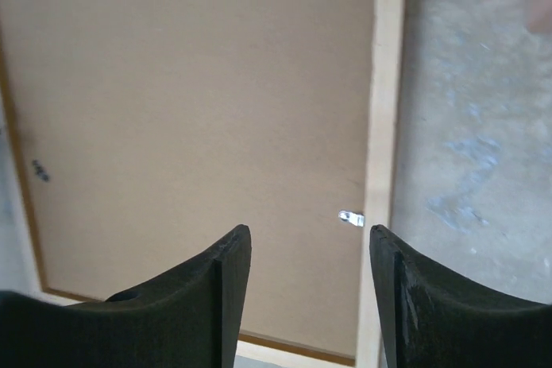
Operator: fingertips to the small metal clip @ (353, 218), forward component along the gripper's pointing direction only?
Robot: 49 mm.
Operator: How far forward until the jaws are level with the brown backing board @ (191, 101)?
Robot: 126 mm.
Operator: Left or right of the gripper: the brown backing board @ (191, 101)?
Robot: Left.
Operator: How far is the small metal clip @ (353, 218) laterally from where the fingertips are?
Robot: Right 27 mm.
